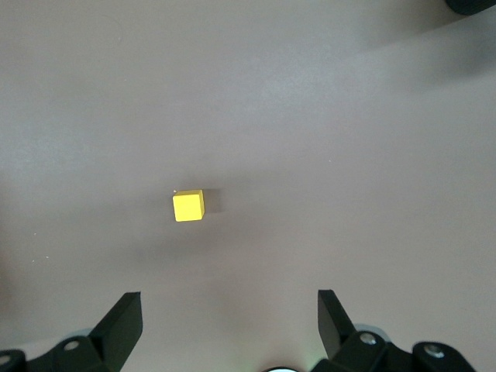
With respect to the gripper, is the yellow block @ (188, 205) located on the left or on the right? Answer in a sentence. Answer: The yellow block @ (188, 205) is positioned to the gripper's left.
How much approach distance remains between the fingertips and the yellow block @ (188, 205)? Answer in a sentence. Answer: In the pointing direction, the distance still to close between the jaws and the yellow block @ (188, 205) is 38.8 centimetres.
